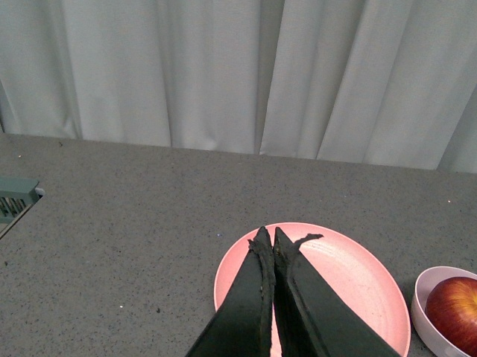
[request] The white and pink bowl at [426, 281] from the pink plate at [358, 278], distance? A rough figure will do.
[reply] 3 inches
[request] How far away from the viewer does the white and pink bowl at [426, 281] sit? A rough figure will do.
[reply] 15 inches
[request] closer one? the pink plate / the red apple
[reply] The red apple
